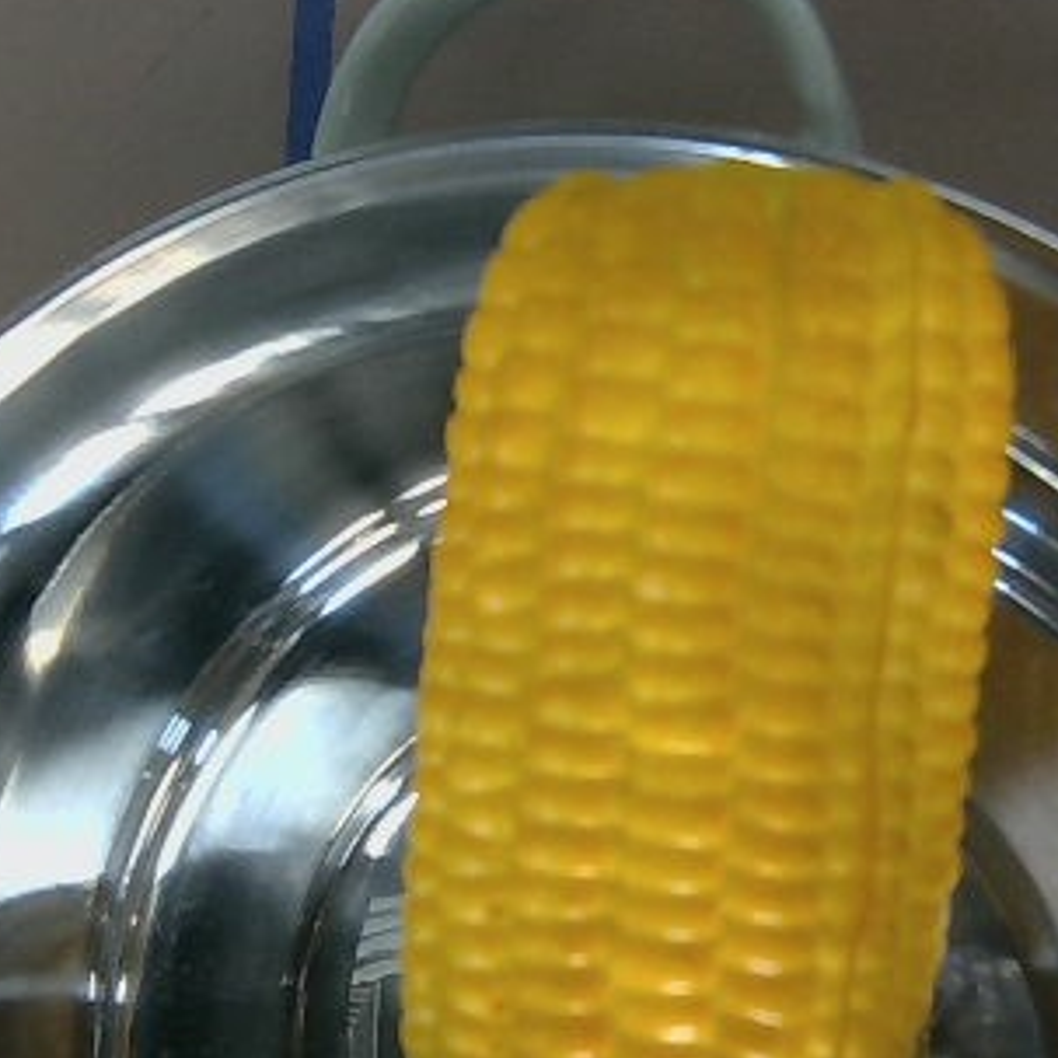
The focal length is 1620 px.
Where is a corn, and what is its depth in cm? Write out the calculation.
Pixel: (738, 378)
Opposite edges: (421, 774), (959, 835)
Size in pixels = sqrt((959 - 421)**2 + (835 - 774)**2) = 541 px
Real size ~ 5.2 cm
Depth = focal length * real size / size in pixels = 1620 * 5.2 / 541 = 15.6 cm
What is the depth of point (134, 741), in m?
0.26
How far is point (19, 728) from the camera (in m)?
0.25
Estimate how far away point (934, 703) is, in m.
0.15
